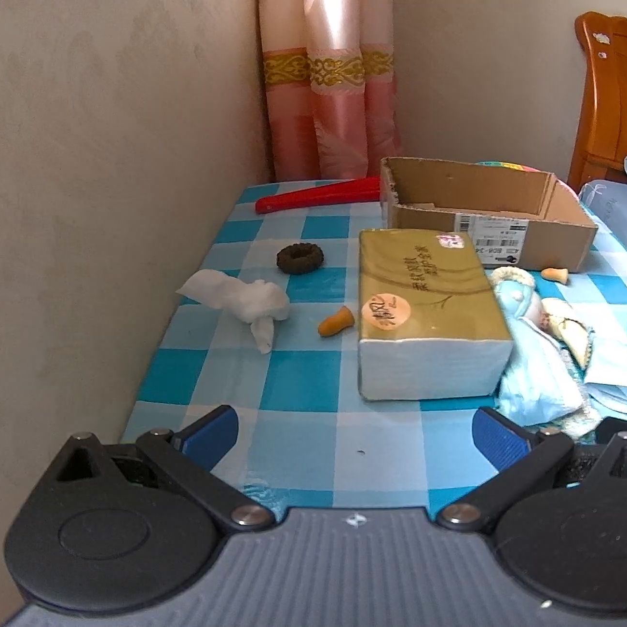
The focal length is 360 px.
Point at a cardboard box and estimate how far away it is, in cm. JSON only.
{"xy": [433, 332], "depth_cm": 20.7}
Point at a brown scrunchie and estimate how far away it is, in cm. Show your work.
Location: (296, 257)
Edge pixels: (276, 260), (323, 257)
Size in pixels = √((323 - 276)² + (260 - 257)²) = 47 px
Physical size ≈ 4.7 cm
Depth = focal length · physical size / size in pixels = 360 · 4.7 / 47 = 36.0 cm
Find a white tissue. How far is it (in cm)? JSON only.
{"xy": [259, 303], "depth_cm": 27.2}
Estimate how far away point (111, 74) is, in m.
0.169
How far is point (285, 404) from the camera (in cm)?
24.4
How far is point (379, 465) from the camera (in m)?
0.209
